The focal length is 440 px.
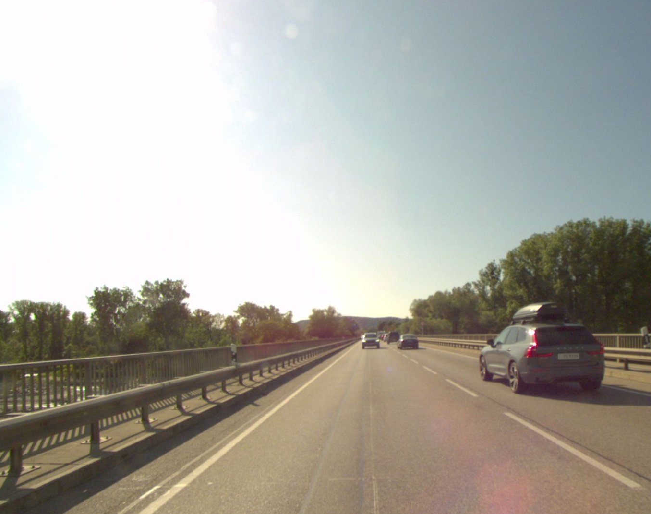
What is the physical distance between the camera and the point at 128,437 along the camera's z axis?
22.1 ft

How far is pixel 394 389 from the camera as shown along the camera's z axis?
38.2ft

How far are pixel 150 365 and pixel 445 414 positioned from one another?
6.52m

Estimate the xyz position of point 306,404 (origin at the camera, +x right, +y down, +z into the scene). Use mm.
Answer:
(-450, 3522, 10150)

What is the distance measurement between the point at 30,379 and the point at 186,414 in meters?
2.84

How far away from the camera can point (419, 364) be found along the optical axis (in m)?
19.5

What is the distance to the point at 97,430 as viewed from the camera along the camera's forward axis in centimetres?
542

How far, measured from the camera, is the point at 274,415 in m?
8.89

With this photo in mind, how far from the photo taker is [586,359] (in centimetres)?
820

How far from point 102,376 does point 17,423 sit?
1981 mm

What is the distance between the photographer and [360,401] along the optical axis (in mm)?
9740

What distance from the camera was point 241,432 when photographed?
7.45 metres

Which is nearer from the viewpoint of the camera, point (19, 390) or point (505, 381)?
point (19, 390)

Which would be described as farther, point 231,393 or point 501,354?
point 231,393

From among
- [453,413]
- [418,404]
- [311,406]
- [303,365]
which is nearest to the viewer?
[453,413]

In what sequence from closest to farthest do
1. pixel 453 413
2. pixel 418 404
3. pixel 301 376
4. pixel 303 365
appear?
pixel 453 413, pixel 418 404, pixel 301 376, pixel 303 365

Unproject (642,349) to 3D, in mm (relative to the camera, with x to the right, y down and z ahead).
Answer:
(9941, 2813, 12506)

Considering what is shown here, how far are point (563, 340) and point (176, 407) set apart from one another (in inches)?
313

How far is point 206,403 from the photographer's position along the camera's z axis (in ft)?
31.6

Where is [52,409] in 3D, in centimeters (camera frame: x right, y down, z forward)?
(-415, 235, 681)

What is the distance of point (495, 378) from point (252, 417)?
22.1ft

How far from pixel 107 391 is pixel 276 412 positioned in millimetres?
3253

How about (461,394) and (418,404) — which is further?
(461,394)
